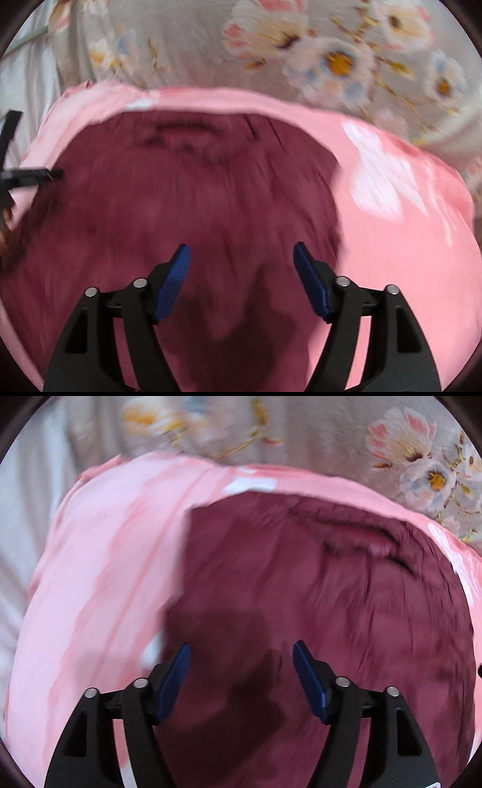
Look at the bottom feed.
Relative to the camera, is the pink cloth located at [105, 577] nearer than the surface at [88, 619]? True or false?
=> false
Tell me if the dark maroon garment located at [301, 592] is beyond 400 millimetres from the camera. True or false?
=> false
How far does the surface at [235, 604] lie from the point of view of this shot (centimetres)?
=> I'd say 16.2 centimetres.
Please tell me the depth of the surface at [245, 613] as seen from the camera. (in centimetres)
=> It's about 15.8 centimetres away.
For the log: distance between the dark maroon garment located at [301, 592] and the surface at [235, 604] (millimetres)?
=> Straight line: 64 millimetres.
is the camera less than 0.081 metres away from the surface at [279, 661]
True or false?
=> false
